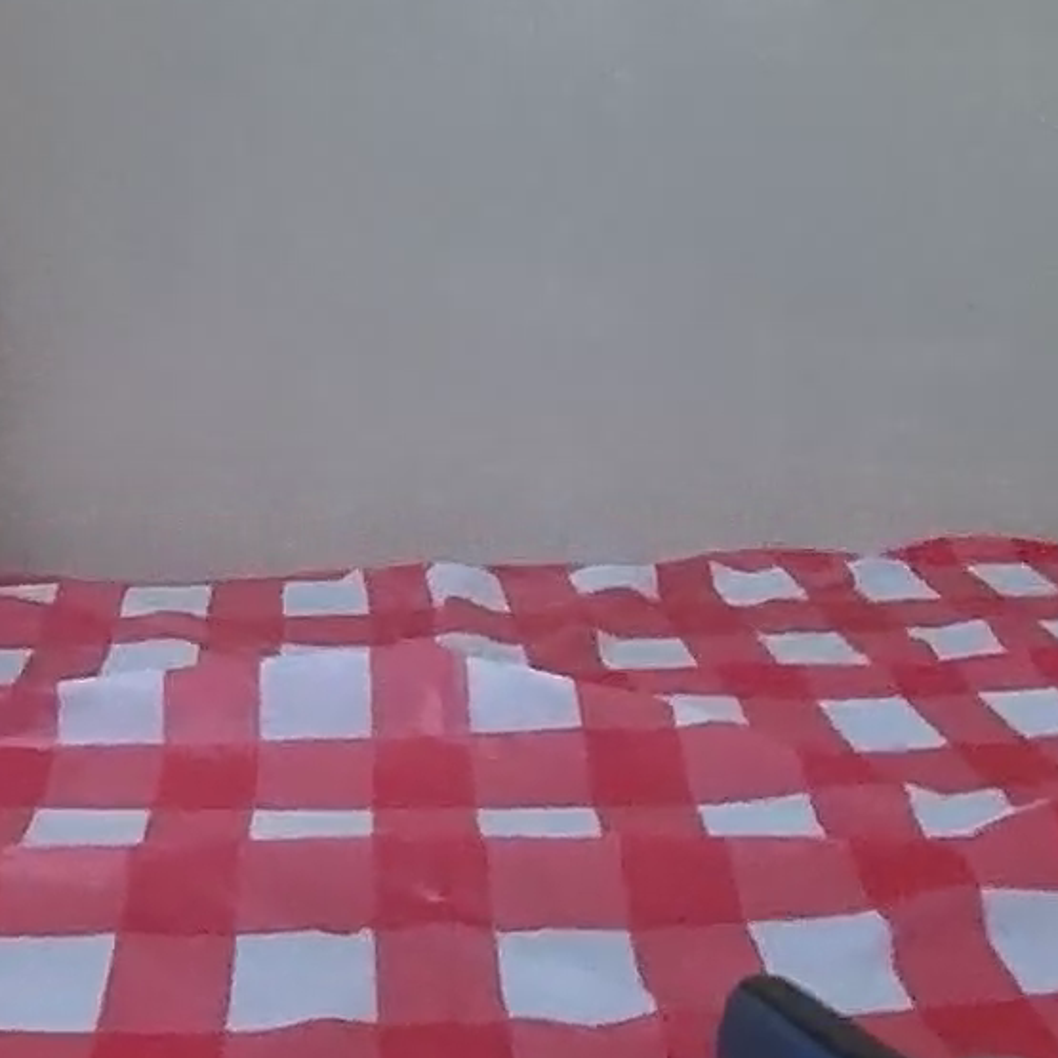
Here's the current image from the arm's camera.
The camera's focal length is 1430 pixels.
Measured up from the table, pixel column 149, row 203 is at 13.5 cm.
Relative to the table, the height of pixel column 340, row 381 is 6.4 cm.
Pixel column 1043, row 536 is 0.0 cm above the table.
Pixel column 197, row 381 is 6.6 cm above the table.
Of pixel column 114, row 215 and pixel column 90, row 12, pixel column 90, row 12 is higher.
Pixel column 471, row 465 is 3.1 cm above the table.
